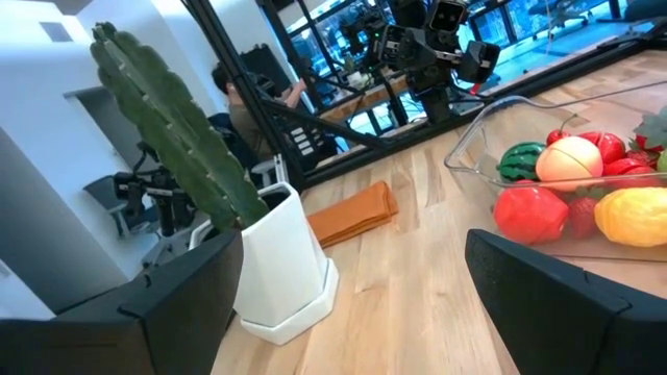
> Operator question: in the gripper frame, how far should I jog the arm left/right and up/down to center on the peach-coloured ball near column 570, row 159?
8.0 inches right; 1.1 inches down
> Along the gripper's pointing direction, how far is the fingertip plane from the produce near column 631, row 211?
roughly 5.4 inches
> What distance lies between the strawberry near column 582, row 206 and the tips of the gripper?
roughly 10.3 inches
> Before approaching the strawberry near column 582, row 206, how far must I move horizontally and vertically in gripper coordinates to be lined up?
7.7 inches right; 2.3 inches down
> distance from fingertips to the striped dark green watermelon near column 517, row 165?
roughly 12.9 inches
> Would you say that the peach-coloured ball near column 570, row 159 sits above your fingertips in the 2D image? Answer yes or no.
yes
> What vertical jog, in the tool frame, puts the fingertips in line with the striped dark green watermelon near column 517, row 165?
2.1 inches down
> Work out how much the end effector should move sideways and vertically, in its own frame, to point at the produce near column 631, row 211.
8.5 inches right; 2.0 inches down
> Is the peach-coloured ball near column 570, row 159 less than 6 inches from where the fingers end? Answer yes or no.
no
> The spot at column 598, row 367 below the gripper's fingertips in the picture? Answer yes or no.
yes
